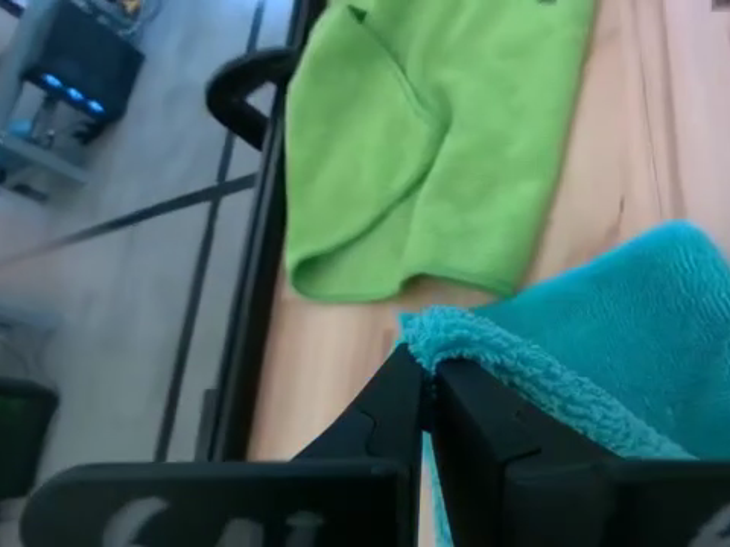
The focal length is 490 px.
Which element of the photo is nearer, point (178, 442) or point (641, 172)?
point (641, 172)

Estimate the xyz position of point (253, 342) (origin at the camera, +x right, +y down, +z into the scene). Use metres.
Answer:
(-0.073, 0.046, 0.325)

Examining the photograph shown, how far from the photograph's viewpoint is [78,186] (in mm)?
2970

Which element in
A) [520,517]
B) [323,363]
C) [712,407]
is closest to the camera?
[520,517]

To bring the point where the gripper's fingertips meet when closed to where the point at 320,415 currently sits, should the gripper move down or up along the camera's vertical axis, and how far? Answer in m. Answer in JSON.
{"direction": "down", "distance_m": 0.062}

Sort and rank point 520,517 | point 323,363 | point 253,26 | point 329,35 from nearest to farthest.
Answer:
point 520,517, point 323,363, point 329,35, point 253,26

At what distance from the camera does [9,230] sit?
136.42 inches

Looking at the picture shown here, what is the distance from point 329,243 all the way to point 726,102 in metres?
0.21

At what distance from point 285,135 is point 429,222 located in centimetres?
16.9

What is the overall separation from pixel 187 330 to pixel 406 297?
1.72 metres

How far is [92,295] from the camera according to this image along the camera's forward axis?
2.41 metres

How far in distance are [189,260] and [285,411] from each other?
5.957 feet

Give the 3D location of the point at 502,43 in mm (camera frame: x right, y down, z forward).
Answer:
(80, -134, 286)

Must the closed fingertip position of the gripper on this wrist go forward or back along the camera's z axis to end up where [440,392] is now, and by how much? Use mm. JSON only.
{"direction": "back", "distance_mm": 23}

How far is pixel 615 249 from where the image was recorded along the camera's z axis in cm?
20.1

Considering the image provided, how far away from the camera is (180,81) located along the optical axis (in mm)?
2608

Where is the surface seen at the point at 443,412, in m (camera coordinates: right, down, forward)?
(0.014, 0.024, 0.085)

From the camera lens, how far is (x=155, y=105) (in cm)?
269.1

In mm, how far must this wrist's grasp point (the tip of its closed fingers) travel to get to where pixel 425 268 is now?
135

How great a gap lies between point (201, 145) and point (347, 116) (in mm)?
2084

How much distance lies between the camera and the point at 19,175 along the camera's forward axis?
3120mm

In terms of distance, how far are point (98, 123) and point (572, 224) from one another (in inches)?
132.92

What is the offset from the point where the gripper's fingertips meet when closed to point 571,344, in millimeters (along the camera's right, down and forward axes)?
(76, 10, 101)

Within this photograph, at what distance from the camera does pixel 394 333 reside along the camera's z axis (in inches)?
10.71

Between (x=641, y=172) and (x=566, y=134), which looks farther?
(x=566, y=134)

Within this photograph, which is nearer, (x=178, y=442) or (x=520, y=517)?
(x=520, y=517)

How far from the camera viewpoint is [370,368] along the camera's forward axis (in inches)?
10.81
